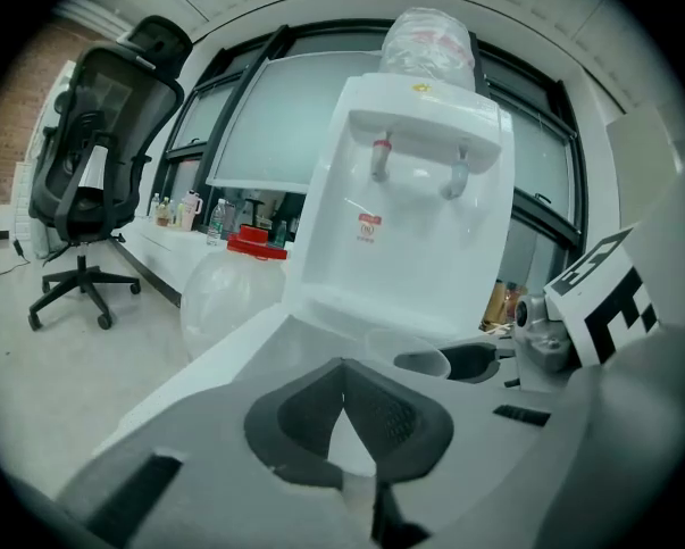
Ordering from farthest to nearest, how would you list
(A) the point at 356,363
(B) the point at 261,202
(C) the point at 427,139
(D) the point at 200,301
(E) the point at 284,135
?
(B) the point at 261,202 → (E) the point at 284,135 → (D) the point at 200,301 → (C) the point at 427,139 → (A) the point at 356,363

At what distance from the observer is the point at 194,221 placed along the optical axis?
98.0cm

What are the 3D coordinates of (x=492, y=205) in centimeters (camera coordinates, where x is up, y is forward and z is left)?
(10.0, 19.0, -21.4)

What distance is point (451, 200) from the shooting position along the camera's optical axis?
0.709 ft

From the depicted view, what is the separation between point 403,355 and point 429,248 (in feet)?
0.528

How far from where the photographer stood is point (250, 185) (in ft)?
3.147

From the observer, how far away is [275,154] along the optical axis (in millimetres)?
906

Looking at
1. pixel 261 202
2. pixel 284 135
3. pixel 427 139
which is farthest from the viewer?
pixel 261 202

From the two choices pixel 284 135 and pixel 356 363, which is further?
pixel 284 135

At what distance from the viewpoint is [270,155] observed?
2.995 feet

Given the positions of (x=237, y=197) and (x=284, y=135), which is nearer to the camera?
(x=284, y=135)

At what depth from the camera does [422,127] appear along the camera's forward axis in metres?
0.194

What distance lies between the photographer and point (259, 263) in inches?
11.00

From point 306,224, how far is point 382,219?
0.113 m

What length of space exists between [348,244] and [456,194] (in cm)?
17.8

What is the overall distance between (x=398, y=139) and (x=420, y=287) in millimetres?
226

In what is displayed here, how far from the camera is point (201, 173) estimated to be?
36.36 inches

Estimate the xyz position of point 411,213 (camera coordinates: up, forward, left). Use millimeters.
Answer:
(91, 236, -103)

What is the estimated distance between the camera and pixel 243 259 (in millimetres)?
265

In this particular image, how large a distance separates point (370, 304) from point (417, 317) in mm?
72

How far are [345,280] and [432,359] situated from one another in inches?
6.51

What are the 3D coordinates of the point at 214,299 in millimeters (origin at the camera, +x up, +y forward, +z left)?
(-42, 250, 218)

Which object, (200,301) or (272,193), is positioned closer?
(200,301)
